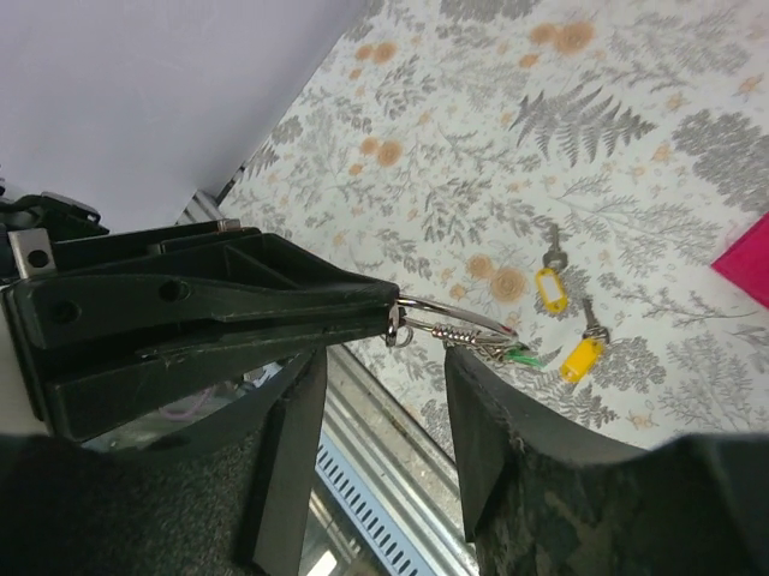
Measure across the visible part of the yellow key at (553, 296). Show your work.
Actual size ≈ 4.9 cm
Endpoints: (542, 269), (560, 312)
Size in the image = √((560 − 542)² + (312 − 269)²) = 47 px
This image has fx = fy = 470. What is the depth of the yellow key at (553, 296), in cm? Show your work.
Depth = focal length × actual size / size in the image = 470 × 4.9 / 47 = 49.0 cm
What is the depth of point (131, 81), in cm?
68.1
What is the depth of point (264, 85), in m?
0.81
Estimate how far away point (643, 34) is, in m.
0.52
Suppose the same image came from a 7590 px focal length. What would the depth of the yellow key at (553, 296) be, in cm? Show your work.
Depth = focal length × actual size / size in the image = 7590 × 4.9 / 47 = 791.3 cm
